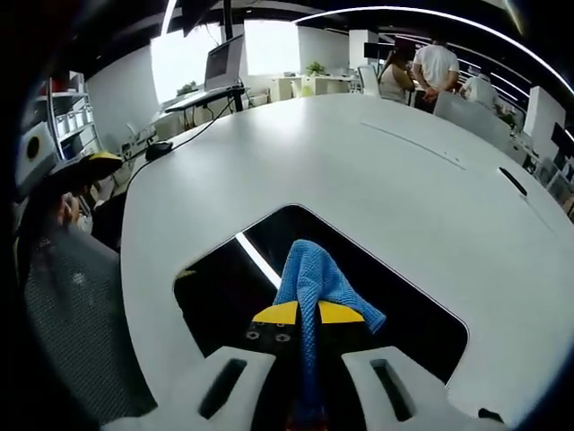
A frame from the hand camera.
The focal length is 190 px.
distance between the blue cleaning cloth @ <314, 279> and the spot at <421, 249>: 12 cm.
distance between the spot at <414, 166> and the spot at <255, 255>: 29 cm.
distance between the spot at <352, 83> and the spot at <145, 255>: 450 cm.
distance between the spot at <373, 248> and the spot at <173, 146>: 57 cm.
